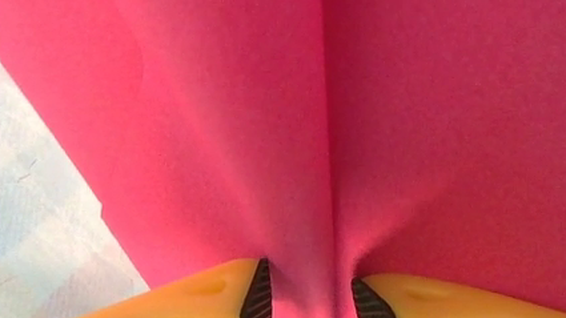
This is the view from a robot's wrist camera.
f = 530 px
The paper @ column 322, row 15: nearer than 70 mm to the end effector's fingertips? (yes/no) Yes
